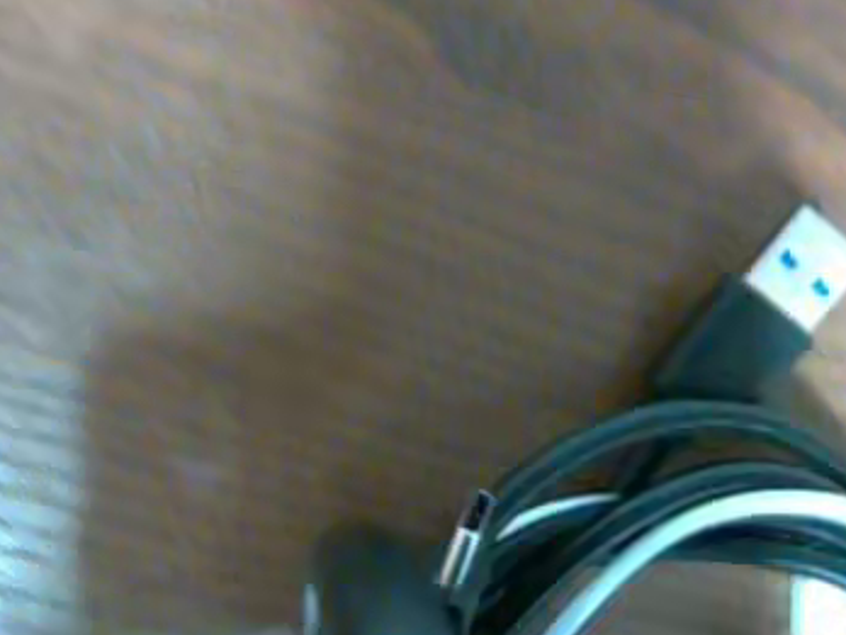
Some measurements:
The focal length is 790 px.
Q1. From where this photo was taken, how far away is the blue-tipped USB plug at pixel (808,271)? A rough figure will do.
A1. About 12cm from the camera.

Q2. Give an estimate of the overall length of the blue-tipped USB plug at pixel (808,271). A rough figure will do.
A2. About 3cm.

